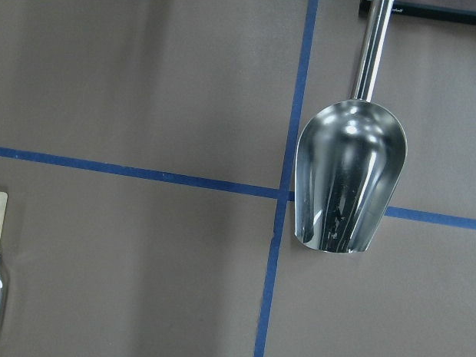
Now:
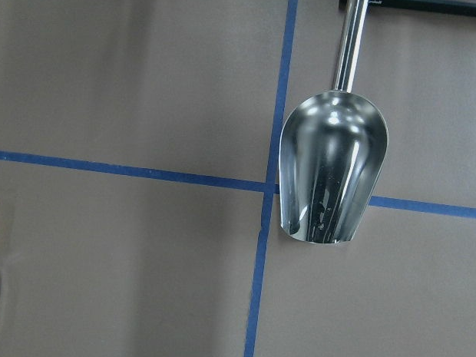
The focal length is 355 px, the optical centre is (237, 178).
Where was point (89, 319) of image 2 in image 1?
[97, 322]
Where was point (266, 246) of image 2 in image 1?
[278, 254]
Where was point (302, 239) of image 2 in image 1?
[315, 247]
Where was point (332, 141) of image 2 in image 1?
[349, 150]
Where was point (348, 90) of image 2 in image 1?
[367, 100]
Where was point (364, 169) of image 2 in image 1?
[380, 179]
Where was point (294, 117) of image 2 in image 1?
[311, 124]
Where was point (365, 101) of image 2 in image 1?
[384, 111]
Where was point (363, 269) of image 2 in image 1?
[375, 279]
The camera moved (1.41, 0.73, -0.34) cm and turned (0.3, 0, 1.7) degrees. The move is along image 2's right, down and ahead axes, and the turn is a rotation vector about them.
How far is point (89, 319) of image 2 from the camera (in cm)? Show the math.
Match in image 1: (97, 322)
Lens distortion: small
With the camera's turn undone = (97, 322) rotated by (-0.3, 0, -1.7) degrees = (101, 328)
Disparity in x = 101 - 89 = 12 px
Pixels from centre = 101 - 237 = -136 px
Depth = (focal length · move right - pixels from centre · move ahead) / disparity = (355 · 1.41 - (-136) · (-0.34)) / 12 = (500.55 - 46.24) / 12 = 454.31 / 12 = 37.9 cm
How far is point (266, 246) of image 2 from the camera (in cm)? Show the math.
Match in image 1: (278, 254)
Lens distortion: small
With the camera's turn undone = (278, 254) rotated by (-0.3, 0, -1.7) degrees = (280, 255)
Disparity in x = 280 - 266 = 14 px
Pixels from centre = 280 - 237 = 43 px
Depth = (focal length · move right - pixels from centre · move ahead) / disparity = (355 · 1.41 - 43 · (-0.34)) / 14 = (500.55 - (-14.62)) / 14 = 515.17 / 14 = 36.8 cm
